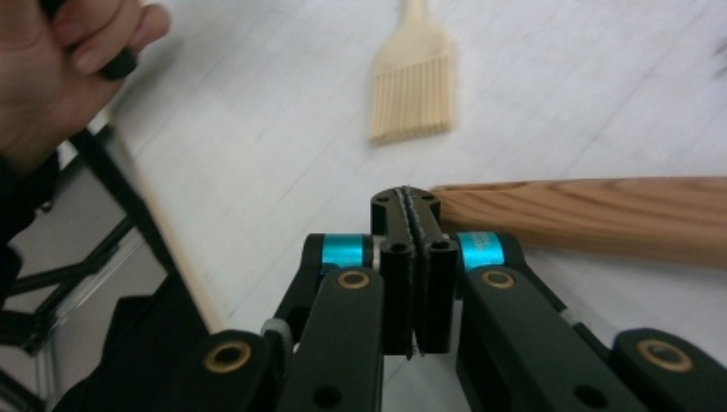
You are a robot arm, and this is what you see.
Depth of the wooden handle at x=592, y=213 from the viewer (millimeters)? Approx. 90mm.
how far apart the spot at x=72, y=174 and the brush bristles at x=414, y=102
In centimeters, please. Approx. 222.7cm.
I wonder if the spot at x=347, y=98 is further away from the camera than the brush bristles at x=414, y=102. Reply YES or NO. YES.
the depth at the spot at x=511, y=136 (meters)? Approx. 0.116m.
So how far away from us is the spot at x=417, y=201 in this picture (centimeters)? Approx. 9.4cm.
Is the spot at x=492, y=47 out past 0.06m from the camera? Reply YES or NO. YES.
